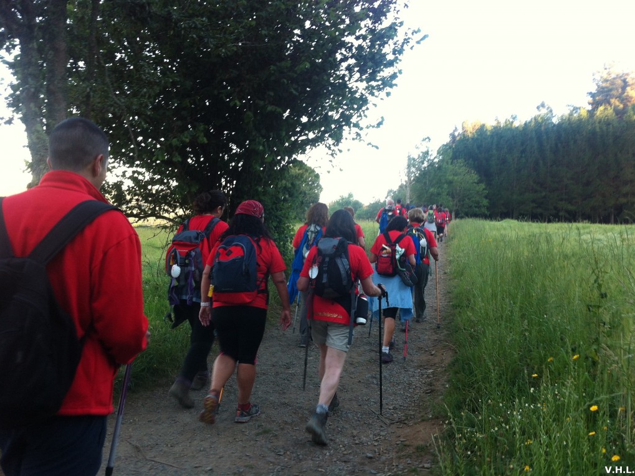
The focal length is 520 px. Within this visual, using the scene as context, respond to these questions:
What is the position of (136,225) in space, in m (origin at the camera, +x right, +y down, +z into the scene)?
(-3.38, -0.23, 9.69)

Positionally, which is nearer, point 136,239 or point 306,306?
point 136,239

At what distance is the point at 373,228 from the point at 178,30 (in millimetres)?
22544

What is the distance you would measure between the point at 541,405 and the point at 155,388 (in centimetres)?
418

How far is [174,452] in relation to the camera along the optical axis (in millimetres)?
4473

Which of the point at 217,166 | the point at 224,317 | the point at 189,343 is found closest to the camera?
the point at 224,317

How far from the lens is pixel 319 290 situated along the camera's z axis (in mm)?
4855

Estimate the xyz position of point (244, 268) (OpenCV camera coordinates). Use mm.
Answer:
(-661, 280, 4711)

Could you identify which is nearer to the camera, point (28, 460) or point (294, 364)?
point (28, 460)

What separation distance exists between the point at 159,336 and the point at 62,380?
493cm

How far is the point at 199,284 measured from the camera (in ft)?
17.8

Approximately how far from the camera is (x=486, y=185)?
62.0m

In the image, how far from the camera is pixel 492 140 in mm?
63612

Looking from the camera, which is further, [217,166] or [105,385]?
[217,166]

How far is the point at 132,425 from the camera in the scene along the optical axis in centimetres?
502

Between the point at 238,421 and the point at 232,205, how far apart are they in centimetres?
539

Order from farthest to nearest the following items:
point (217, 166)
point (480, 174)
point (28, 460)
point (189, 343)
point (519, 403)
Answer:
1. point (480, 174)
2. point (217, 166)
3. point (189, 343)
4. point (519, 403)
5. point (28, 460)

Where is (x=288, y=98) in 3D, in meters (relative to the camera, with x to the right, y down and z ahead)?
(-0.49, -2.37, 8.82)

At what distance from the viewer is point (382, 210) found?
49.4 ft

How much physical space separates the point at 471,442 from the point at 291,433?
1.81m

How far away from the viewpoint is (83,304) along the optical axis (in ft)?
6.37

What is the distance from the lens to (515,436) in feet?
11.0

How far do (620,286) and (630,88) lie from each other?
213 feet
